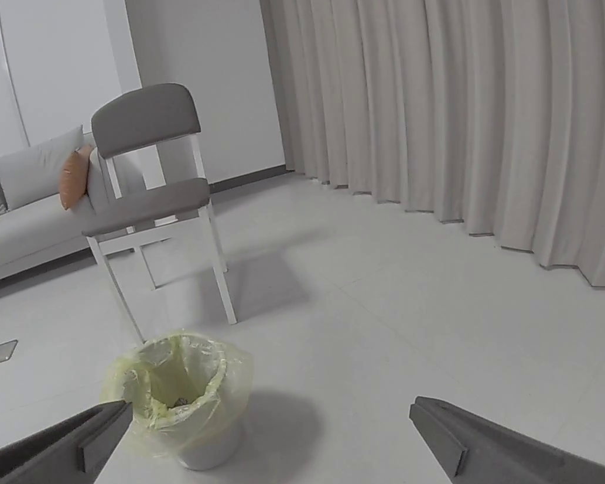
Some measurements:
The point at x=299, y=79 vs the point at x=371, y=370: is the first one nearer the camera?
A: No
B: Yes
Answer:
A
what's the real distance the point at x=31, y=360 to the point at x=9, y=321
A: 47.9 centimeters
B: 33.8 centimeters
C: 68.0 centimeters
D: 96.4 centimeters
Answer:
A
quick q: the point at x=245, y=284 under 53 centimeters from the cam?
A: Yes
B: No
Answer:
B
The point at x=9, y=321 is how far from the camera?
A: 105.1 centimeters
B: 252.0 centimeters
C: 390.1 centimeters
D: 162.8 centimeters
Answer:
A
Checking: how far is the point at x=362, y=79 from my camera right now?
A: 166.0 centimeters
B: 111.3 centimeters
C: 369.7 centimeters
D: 247.7 centimeters
Answer:
A
Is the point at x=51, y=17 farther from the camera than the point at x=31, y=360, or is it the other way around?
A: the point at x=31, y=360
B: the point at x=51, y=17
Answer:
B
